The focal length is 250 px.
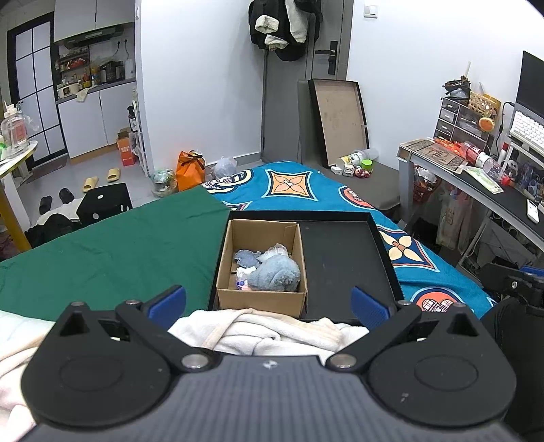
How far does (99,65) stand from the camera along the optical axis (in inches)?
71.60

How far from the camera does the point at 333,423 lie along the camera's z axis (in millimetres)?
38

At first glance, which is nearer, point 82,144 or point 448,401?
point 448,401

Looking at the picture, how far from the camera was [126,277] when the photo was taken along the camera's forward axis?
0.50 m

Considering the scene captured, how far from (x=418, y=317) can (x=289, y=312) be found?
338mm

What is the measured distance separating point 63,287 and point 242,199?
1.867 ft

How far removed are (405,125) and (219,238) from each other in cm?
92.4

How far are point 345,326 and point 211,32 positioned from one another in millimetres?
1653

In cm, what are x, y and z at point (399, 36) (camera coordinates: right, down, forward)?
(56.2, -81.5, 74.7)

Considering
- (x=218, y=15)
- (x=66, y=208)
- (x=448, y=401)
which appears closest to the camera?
(x=448, y=401)

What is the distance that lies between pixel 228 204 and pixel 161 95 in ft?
3.43

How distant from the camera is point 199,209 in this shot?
71.2 centimetres

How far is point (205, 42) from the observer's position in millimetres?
1220

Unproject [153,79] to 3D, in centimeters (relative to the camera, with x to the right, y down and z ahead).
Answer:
(-67.9, -86.1, 119.4)

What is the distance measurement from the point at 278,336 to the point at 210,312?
11.2 cm

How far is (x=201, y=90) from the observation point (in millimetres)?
1404

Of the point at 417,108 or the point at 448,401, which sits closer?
the point at 448,401

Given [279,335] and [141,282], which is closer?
[279,335]

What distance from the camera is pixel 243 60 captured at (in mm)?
1430

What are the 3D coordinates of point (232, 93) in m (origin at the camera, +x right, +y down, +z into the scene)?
(-0.247, -0.900, 1.542)

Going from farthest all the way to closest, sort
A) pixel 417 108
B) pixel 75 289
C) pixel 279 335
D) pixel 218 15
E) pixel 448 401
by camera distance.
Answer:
pixel 218 15 > pixel 417 108 > pixel 75 289 > pixel 279 335 > pixel 448 401

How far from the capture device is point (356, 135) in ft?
3.63

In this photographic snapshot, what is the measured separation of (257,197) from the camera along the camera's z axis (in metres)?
0.77
